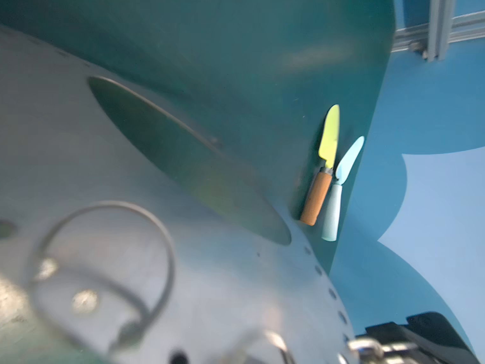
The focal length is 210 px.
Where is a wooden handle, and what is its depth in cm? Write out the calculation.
Location: (315, 199)
Endpoints: (306, 223), (326, 169)
Span in the image = √((326 − 306)² + (223 − 169)²) = 58 px
Actual span ≈ 8.4 cm
Distance from the camera = focal length × actual span / span in the image = 210 × 8.4 / 58 = 30.4 cm
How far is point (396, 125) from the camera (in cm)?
52.8
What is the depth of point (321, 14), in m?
0.25
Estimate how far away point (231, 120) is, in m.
0.19
